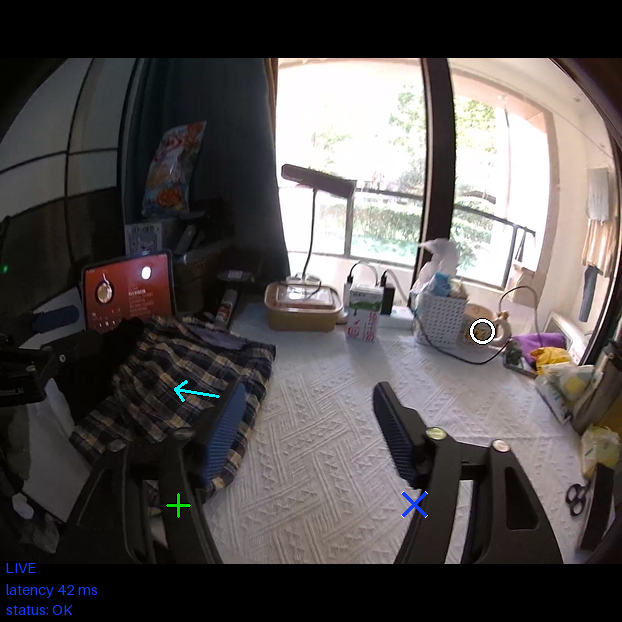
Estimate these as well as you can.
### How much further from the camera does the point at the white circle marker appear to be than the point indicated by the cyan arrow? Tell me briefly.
Just about 185 mm.

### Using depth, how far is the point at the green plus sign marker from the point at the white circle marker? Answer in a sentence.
That's roughly 570 mm.

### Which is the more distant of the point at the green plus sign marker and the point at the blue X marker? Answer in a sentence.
The more distant is the point at the blue X marker.

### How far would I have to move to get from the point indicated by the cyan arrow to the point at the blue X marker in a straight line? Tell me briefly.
About 305 mm apart.

